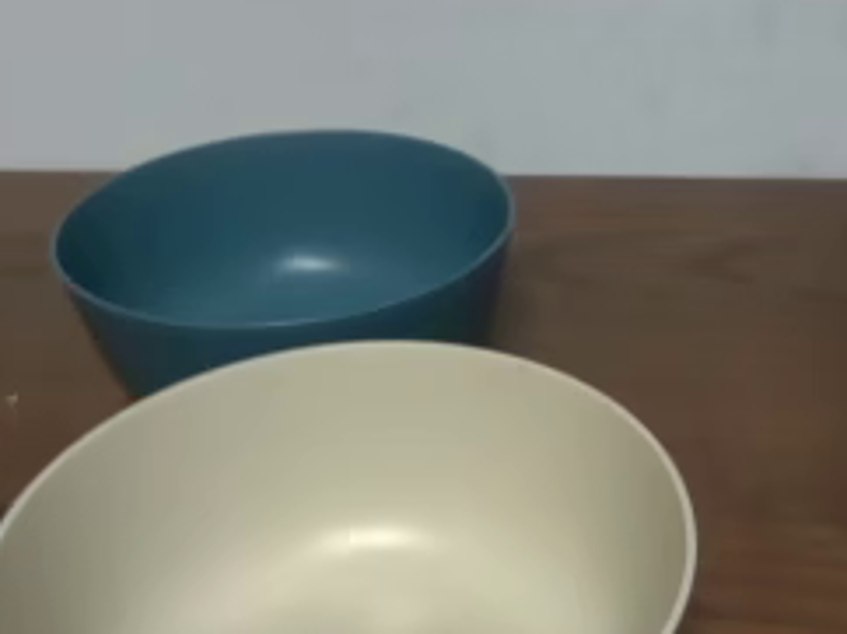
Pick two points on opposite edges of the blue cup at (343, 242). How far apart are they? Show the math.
Real span ≈ 15.9 cm
Edges: (69, 285), (511, 216)
Apparent span = √((511 - 69)² + (285 - 216)²) = 447 px
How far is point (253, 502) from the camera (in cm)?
32.9
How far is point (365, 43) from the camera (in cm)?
56.7
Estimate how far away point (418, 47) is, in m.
0.568
